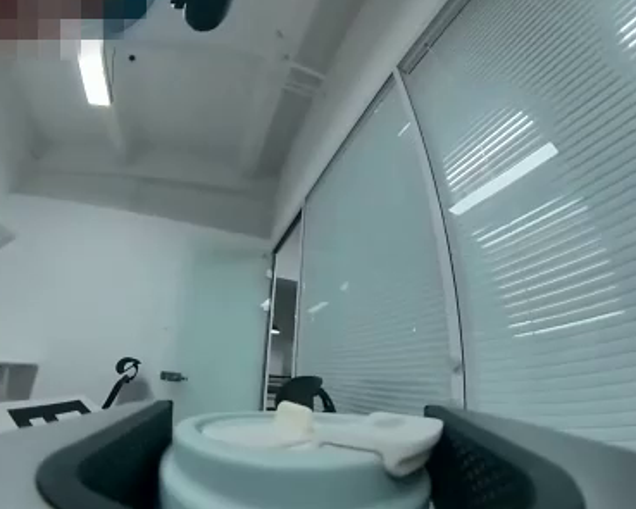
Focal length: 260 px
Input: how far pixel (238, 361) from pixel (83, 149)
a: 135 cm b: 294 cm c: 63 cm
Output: b
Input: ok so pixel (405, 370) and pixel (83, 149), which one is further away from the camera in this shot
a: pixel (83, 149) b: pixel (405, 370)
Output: a
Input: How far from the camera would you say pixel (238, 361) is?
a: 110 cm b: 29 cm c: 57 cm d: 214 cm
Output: d
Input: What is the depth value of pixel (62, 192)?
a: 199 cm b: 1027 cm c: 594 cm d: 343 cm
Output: a
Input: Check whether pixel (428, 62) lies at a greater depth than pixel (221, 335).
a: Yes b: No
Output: b
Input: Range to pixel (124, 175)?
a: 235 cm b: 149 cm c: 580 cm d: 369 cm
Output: a
